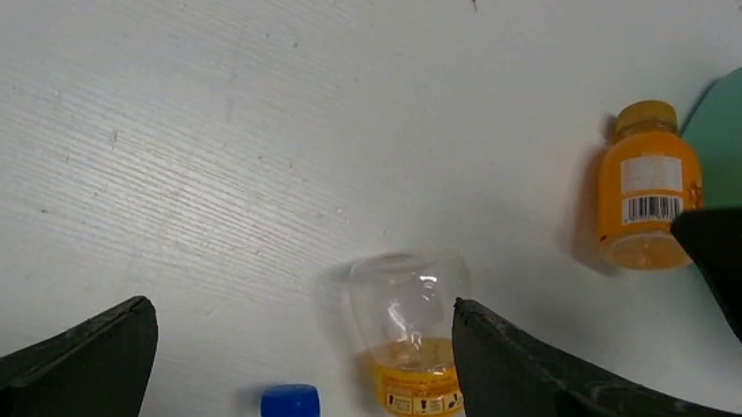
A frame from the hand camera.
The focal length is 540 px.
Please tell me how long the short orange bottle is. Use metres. 0.124
